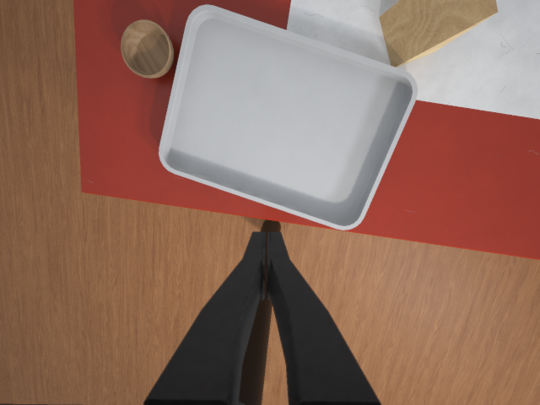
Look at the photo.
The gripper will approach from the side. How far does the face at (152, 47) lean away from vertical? about 90°
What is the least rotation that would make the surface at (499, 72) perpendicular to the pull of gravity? about 0°
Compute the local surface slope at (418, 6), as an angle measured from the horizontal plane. about 63°
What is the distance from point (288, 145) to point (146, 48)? about 185 mm
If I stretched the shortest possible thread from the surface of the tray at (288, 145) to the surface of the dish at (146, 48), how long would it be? about 9 mm
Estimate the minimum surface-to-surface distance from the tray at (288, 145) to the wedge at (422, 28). about 4 mm
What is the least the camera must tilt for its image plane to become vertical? about 76°
